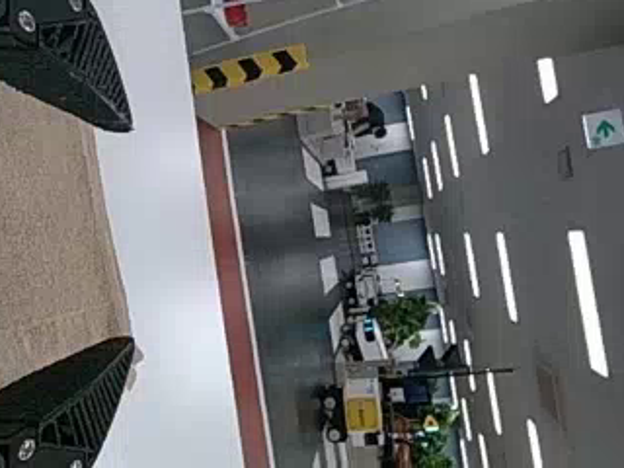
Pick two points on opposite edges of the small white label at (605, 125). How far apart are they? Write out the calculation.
True span: about 22.5 cm
Opposite edges: (602, 111), (609, 145)
Apparent span = sqrt((609 - 602)^2 + (145 - 111)^2) = 35 px
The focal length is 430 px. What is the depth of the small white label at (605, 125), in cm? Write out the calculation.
Depth = focal length * true span / apparent span = 430 * 22.5 / 35 = 276.4 cm
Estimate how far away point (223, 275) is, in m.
2.84
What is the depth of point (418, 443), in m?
10.16
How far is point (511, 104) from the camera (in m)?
4.76
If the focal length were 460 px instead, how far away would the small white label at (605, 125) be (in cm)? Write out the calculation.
Depth = focal length * true span / apparent span = 460 * 22.5 / 35 = 295.7 cm
